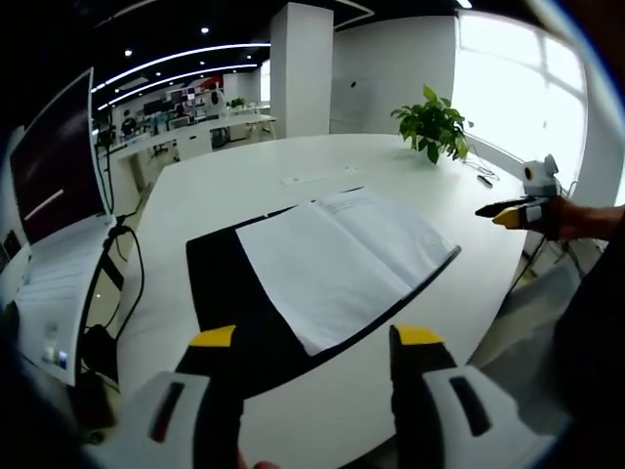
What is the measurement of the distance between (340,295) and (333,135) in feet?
3.794

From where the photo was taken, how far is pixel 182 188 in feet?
1.905

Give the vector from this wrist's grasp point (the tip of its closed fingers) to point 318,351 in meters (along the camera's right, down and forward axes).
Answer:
(0.001, 0.082, 0.104)

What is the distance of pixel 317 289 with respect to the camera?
0.292 metres

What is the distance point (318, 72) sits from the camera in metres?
2.294

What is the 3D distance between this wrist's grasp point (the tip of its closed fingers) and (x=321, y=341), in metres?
0.135

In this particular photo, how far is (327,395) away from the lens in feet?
0.581

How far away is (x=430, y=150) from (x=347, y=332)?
85.9 cm

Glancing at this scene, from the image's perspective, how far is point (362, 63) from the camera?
2.366 m

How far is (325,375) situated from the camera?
0.197m

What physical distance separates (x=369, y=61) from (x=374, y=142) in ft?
8.090

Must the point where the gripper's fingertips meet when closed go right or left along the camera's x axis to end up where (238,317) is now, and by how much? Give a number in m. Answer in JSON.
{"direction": "left", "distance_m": 0.108}

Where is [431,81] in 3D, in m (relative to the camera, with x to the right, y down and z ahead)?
(1.465, -1.925, 1.741)

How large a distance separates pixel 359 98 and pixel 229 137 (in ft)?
10.210

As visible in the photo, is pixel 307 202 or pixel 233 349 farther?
pixel 307 202

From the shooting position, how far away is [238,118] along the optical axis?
2.310 metres

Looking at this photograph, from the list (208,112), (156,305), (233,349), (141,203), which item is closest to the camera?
(233,349)

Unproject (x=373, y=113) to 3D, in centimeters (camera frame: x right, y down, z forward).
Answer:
(90.4, -185.8, 269.5)

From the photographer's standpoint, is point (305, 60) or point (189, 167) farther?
point (305, 60)

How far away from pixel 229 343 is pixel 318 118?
3.270 metres

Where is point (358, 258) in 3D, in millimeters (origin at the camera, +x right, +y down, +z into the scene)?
(74, 40, 338)

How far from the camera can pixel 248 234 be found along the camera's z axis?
1.290 ft

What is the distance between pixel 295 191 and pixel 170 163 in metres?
4.219

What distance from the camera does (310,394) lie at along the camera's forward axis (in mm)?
178

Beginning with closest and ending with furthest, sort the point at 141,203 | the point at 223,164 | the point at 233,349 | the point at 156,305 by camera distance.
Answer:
1. the point at 233,349
2. the point at 156,305
3. the point at 223,164
4. the point at 141,203

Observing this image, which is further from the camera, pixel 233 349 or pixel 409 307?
pixel 409 307

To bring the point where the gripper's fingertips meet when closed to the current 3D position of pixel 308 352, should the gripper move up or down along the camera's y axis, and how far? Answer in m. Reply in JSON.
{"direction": "down", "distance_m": 0.083}
